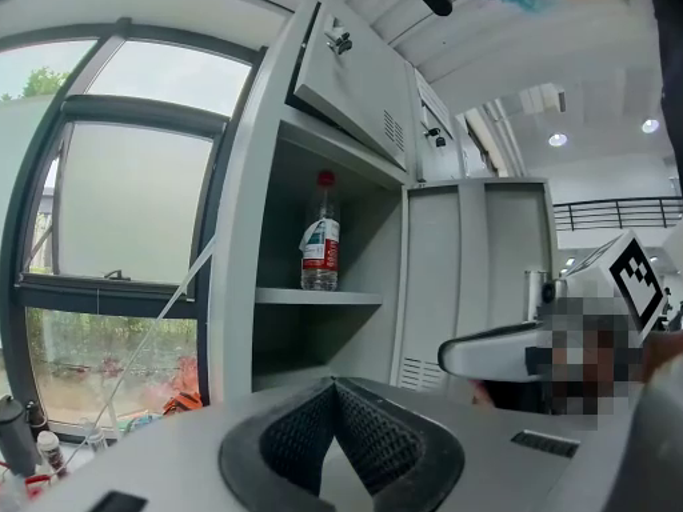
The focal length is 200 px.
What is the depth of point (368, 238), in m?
0.438
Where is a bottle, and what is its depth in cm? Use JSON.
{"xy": [319, 276], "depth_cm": 33.4}
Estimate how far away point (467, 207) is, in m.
0.283
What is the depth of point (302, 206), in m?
0.544
